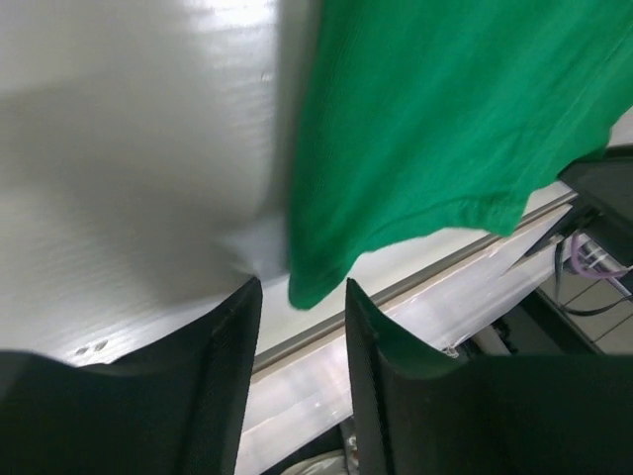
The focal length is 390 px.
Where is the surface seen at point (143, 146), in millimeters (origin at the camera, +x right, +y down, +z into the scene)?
(-35, -19, 79)

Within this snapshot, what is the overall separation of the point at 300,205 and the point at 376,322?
4.3 centimetres

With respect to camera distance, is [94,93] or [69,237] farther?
[69,237]

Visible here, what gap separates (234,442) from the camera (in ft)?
0.336

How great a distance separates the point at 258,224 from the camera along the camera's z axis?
0.401 feet

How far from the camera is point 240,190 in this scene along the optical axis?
0.346 feet

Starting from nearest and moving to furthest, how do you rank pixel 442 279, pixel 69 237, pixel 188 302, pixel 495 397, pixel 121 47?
pixel 495 397, pixel 121 47, pixel 69 237, pixel 188 302, pixel 442 279

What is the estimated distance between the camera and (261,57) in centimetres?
7.8

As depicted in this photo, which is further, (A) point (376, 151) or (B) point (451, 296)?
(B) point (451, 296)

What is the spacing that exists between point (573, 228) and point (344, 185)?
1.234 feet

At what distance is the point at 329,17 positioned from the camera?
0.079 m

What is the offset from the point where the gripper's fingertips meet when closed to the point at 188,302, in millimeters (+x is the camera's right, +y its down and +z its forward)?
(-38, 5, -15)

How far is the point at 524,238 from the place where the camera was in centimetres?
33.0

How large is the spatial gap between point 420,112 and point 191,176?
0.069 m

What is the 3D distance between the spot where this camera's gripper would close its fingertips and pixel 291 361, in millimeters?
97

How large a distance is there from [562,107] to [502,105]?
0.048 m

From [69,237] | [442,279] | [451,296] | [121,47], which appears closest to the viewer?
[121,47]

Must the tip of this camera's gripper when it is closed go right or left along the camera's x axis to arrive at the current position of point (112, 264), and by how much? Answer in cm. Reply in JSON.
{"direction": "left", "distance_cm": 4.7}

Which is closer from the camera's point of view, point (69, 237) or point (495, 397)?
point (495, 397)

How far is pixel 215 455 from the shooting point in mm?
83

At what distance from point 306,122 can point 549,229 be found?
1.106ft

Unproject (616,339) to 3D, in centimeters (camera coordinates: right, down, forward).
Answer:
(210.1, 69.1, 268.9)

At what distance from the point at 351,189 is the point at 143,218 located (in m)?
0.061

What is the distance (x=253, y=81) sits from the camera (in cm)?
8.2

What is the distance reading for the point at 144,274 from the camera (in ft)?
0.363

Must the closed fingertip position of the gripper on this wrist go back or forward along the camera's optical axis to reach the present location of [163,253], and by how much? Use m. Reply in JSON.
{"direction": "back", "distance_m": 0.041}

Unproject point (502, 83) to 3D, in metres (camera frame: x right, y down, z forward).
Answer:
(0.061, -0.052, 0.127)
